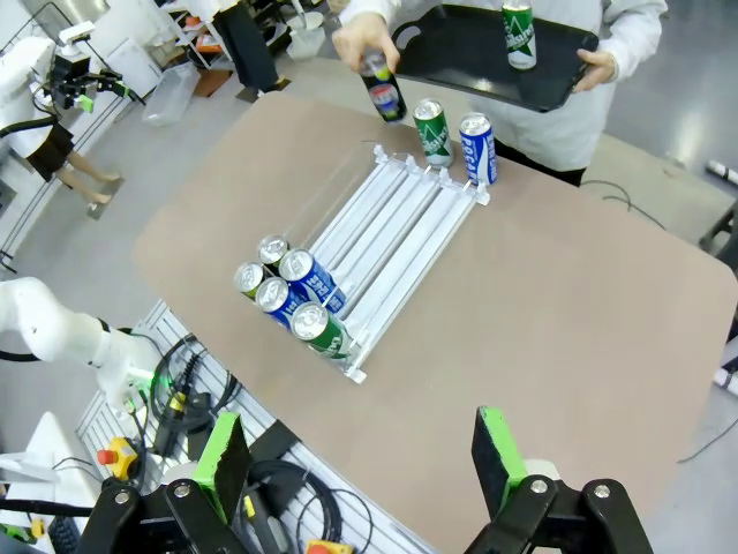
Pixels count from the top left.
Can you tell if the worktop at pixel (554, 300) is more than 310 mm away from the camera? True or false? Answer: True.
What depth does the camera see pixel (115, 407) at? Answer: 868 mm.
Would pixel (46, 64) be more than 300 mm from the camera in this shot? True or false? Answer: True.
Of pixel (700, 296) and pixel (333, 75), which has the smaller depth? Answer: Pixel (700, 296) is nearer the lens.
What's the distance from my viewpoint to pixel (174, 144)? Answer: I'd say 2771 mm.
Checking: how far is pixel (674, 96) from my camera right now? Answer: It's about 1677 mm away.
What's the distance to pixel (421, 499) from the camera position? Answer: Close to 528 mm.
